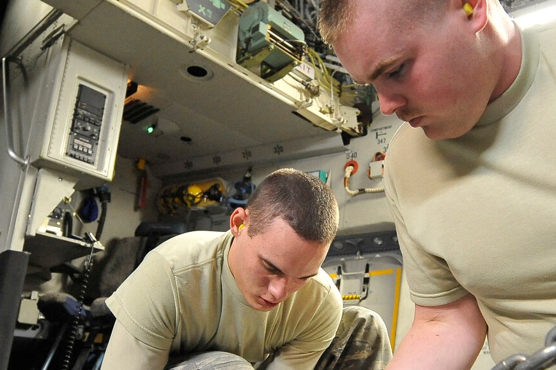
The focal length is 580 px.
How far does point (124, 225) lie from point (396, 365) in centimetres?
549

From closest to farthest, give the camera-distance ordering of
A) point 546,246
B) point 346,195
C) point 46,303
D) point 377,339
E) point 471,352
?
1. point 546,246
2. point 471,352
3. point 377,339
4. point 46,303
5. point 346,195

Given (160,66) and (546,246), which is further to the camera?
(160,66)

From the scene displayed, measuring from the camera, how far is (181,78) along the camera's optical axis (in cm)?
490

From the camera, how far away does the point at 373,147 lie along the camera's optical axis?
211 inches

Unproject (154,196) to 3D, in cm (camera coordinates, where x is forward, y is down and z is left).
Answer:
(652, 15, 131)

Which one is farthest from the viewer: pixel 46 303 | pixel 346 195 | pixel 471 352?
pixel 346 195

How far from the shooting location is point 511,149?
0.99 metres

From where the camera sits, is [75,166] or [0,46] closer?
[75,166]

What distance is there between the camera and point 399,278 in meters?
4.78

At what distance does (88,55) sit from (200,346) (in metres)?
3.21

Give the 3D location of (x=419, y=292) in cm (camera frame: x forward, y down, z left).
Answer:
(111, 21, -28)

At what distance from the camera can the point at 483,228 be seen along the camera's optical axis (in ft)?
3.16

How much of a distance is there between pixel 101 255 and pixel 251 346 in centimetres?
411

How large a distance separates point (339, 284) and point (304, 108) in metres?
1.58

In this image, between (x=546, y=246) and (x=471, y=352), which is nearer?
(x=546, y=246)

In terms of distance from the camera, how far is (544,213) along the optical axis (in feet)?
2.97

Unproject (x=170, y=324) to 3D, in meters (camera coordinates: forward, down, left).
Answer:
(1.77, 0.43, 0.32)

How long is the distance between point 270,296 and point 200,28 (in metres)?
3.29

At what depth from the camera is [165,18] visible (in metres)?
4.41

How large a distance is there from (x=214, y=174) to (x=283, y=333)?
14.2 ft

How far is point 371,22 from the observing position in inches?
40.0

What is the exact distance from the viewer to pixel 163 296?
1743 millimetres
